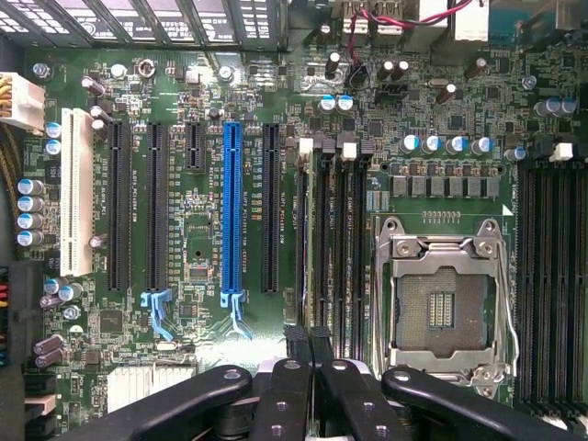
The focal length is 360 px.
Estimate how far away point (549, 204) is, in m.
0.203
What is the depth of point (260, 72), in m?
0.201
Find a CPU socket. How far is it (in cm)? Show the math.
Pixel: (442, 316)
Edges: (372, 305), (510, 308)
Apparent span = √((510 − 372)² + (308 − 305)²) = 138 px
Real span ≈ 7.9 cm
Distance from the camera = focal length × real span / apparent span = 360 × 7.9 / 138 = 20.6 cm
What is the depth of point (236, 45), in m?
0.195
